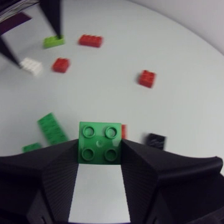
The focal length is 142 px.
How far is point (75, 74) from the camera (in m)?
0.319
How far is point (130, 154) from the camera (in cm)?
7.5
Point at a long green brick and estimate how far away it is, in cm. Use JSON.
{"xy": [52, 128], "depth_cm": 22.6}
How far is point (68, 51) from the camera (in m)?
0.368
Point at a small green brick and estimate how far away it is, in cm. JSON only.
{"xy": [99, 138], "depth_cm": 10.6}
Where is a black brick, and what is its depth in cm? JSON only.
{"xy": [155, 140], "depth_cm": 21.5}
